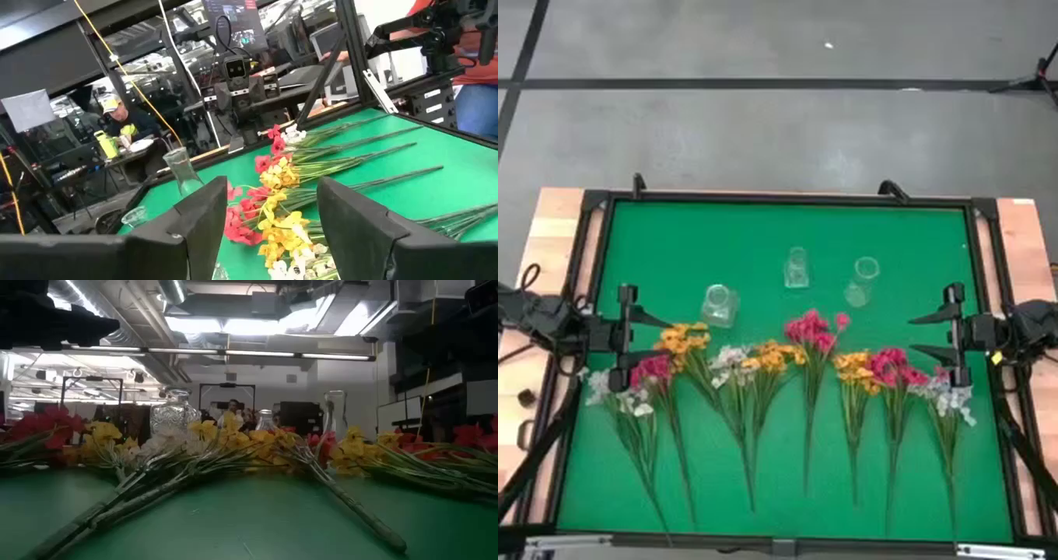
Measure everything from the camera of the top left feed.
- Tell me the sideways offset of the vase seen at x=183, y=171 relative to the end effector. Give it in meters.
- 0.141m left
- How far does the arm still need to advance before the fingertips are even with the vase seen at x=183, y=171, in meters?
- 0.336m
